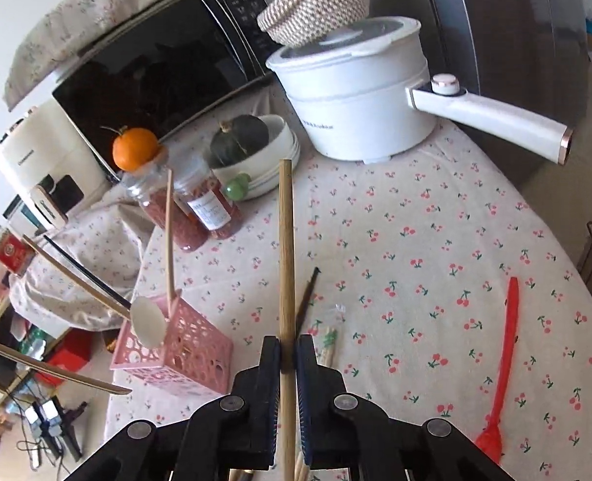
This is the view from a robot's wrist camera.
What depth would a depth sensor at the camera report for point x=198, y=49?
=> Approx. 18.7 inches
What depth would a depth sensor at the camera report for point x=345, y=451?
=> Approx. 2.4 inches
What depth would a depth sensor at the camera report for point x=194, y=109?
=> Approx. 21.5 inches
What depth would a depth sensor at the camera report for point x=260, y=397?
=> Approx. 3.1 inches
